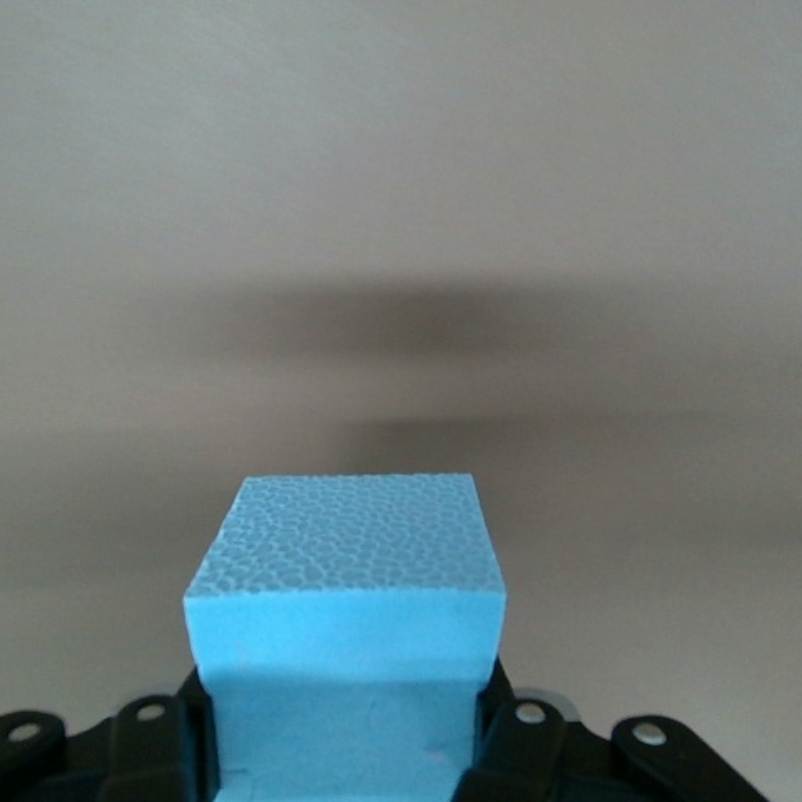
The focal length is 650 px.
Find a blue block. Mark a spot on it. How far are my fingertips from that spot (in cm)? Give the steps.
Where the fingertips would meet: at (355, 653), depth ≈ 16.4 cm
Blue block: at (345, 602), depth ≈ 11.8 cm
Ahead = object depth - fingertip depth = 11.8 - 16.4 = -4.6 cm
Right of the fingertips ≈ 0.1 cm
Down from the fingertips ≈ -2.7 cm
Straight-line distance = √(ahead² + right² + down²) = √((-4.6)² + 0.1² + (-2.7)²) = 5.3 cm
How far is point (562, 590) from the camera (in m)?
0.321
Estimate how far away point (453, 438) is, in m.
0.288
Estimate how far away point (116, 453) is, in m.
0.274
